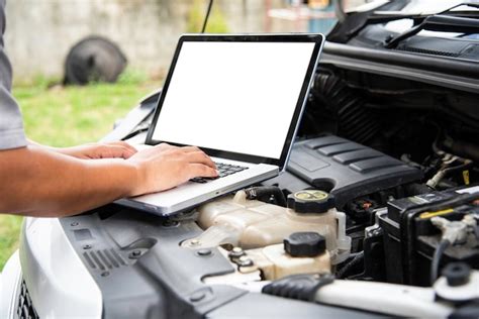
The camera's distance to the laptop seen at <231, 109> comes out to 6 ft.
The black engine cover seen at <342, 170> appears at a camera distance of 6 ft.
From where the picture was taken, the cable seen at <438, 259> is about 4 ft away.
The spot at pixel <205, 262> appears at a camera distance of 4 ft.
